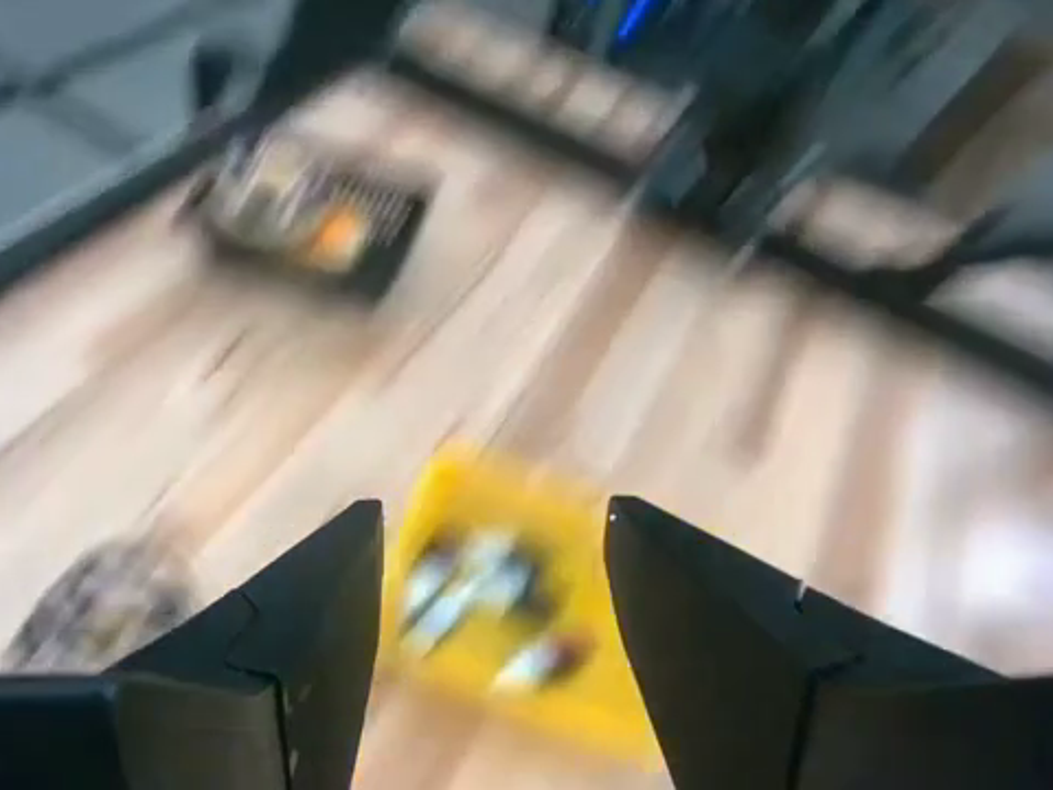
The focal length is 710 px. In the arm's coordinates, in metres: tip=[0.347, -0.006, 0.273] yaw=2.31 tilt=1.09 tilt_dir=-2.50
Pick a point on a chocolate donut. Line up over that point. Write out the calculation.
Chocolate donut: at (95, 604)
Spot straight below the gripper: below the image
Error right in the image ~ -0.131 m
Error up in the image ~ 0.094 m
Image right, in the arm's axes = (cos(yaw), sin(yaw)) = (cos(2.31), sin(2.31)) = (-0.674, 0.739)
Image up, in the arm's axes = (-sin(yaw), cos(yaw)) = (-0.739, -0.674)
Move = error right * image right + error up * image up = -0.131 * (-0.674, 0.739) + 0.094 * (-0.739, -0.674) = (0.019, -0.160) m
New position = tip + move = (0.347, -0.006) + (0.019, -0.160) = (0.366, -0.166) m
Length of the move = sqrt(0.019**2 + (-0.160)**2) = 0.161 m
Lined up before the move (within 0.02 m)? 0.161 >= 0.02, so no
